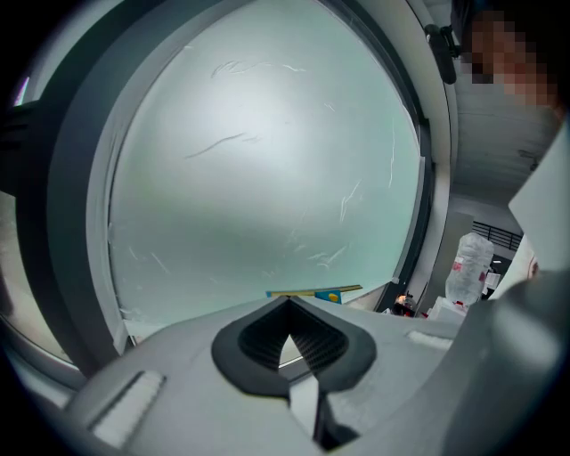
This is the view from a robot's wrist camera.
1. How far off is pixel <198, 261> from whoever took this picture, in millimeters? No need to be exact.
200
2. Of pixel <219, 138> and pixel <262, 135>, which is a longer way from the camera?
pixel <262, 135>
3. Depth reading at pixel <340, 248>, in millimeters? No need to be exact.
399
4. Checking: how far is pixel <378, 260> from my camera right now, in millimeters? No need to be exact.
633
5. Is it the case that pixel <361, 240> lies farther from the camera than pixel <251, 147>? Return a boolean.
true
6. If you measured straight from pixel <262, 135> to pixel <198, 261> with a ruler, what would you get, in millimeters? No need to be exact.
239
